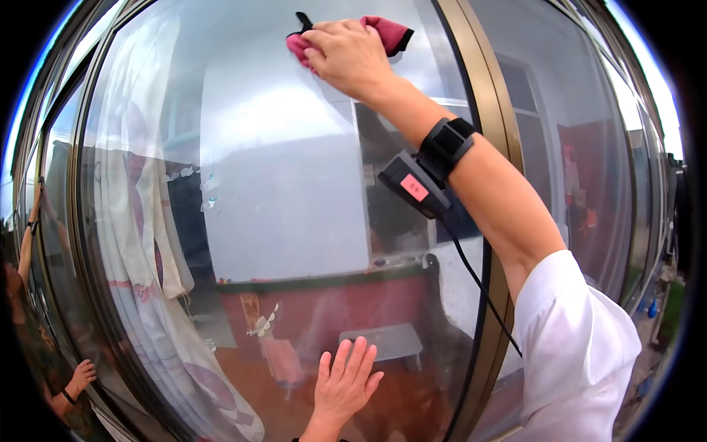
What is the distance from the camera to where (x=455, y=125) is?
16.6 cm

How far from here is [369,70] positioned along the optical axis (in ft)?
0.619

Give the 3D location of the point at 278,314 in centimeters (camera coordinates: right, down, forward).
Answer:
(-9.2, 12.3, 27.8)

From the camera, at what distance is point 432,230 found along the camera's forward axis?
1666mm

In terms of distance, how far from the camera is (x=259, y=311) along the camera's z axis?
1605 millimetres

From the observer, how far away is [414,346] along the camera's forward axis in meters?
1.328

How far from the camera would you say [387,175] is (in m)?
0.193

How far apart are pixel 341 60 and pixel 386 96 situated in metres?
0.064

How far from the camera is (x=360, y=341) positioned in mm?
277

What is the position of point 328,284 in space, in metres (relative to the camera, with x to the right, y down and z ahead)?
(-0.116, 0.391, 1.420)

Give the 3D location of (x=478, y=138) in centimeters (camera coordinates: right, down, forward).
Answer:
(11.7, -7.5, 16.6)

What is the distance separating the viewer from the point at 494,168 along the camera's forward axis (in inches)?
6.14

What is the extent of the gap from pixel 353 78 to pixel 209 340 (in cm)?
41.4

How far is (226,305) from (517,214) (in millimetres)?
2325

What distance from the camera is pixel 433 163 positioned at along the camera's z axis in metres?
0.190
